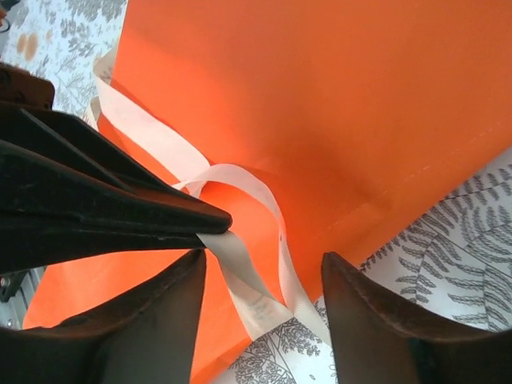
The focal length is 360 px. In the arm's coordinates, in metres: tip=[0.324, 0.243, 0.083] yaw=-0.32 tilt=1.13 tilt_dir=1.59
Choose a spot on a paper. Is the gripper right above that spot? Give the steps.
Paper: at (338, 104)
Where the gripper would land: (262, 258)
Error right in the picture ≈ 0.024 m
Error up in the picture ≈ 0.072 m
Picture right, in the arm's axes = (cos(yaw), sin(yaw)) = (cos(-0.32), sin(-0.32)) = (0.949, -0.315)
Picture up, in the arm's axes = (-sin(yaw), cos(yaw)) = (0.315, 0.949)
Move = error right × picture right + error up × picture up = 0.024 × (0.949, -0.315) + 0.072 × (0.315, 0.949) = (0.045, 0.061) m
New position = tip + move = (0.324, 0.243) + (0.045, 0.061) = (0.369, 0.304) m
Distance to move = √(0.045² + 0.061²) = 0.076 m
Lined up (within 0.02 m)? 0.076 ≥ 0.02, so no
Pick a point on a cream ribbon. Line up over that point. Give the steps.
Cream ribbon: at (246, 186)
Where the gripper would land: (262, 258)
Error right in the picture ≈ -0.029 m
Error up in the picture ≈ 0.039 m
Picture right, in the arm's axes = (cos(yaw), sin(yaw)) = (cos(-0.32), sin(-0.32)) = (0.949, -0.315)
Picture up, in the arm's axes = (-sin(yaw), cos(yaw)) = (0.315, 0.949)
Move = error right × picture right + error up × picture up = -0.029 × (0.949, -0.315) + 0.039 × (0.315, 0.949) = (-0.015, 0.046) m
New position = tip + move = (0.324, 0.243) + (-0.015, 0.046) = (0.309, 0.289) m
Distance to move = √((-0.015)² + 0.046²) = 0.048 m
Lined up before moving (within 0.02 m)? 0.048 ≥ 0.02, so no
